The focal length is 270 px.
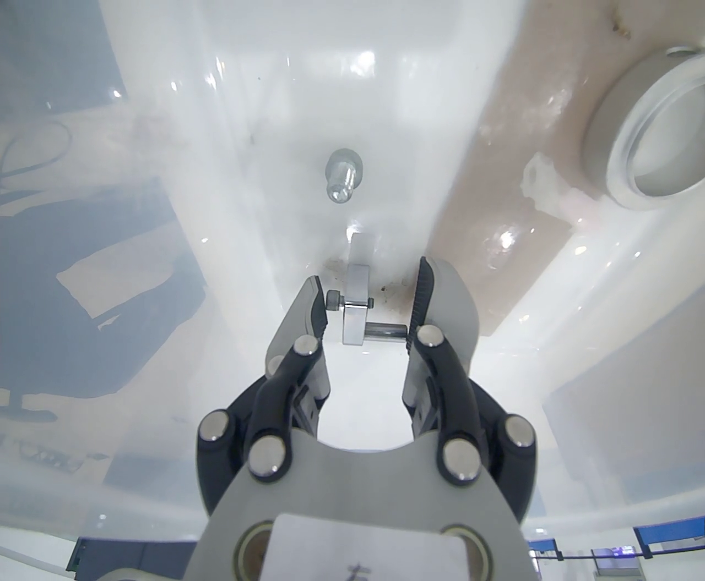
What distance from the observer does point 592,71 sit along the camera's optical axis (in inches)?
2.82

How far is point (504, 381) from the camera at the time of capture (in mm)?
220

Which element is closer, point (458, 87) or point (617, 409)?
point (458, 87)

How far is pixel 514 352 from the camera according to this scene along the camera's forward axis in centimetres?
18.7

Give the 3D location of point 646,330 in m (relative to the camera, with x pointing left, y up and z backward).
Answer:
(-0.198, -0.036, -0.173)

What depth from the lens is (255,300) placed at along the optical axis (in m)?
0.141

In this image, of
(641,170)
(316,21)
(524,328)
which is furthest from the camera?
(524,328)

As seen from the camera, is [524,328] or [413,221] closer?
[413,221]

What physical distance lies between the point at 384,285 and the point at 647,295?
0.156 meters

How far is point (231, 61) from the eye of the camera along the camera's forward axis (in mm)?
70

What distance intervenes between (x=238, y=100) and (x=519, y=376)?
0.845ft

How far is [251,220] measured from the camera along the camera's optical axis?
0.348ft

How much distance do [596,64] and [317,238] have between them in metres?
0.106

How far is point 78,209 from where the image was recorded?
0.098 meters

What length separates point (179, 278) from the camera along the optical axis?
0.127 meters

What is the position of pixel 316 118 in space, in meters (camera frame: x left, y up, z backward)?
(0.014, 0.050, -0.081)

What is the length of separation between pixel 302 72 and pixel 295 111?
11 mm

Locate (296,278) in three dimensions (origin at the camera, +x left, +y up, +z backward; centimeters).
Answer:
(3.1, 0.0, -13.0)

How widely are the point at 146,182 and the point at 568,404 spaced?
1.077 feet

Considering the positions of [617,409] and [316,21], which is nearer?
[316,21]

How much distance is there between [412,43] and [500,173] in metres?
0.052

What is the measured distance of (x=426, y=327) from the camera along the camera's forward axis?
3.55 inches

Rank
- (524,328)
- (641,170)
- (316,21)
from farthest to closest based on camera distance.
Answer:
(524,328) > (641,170) > (316,21)
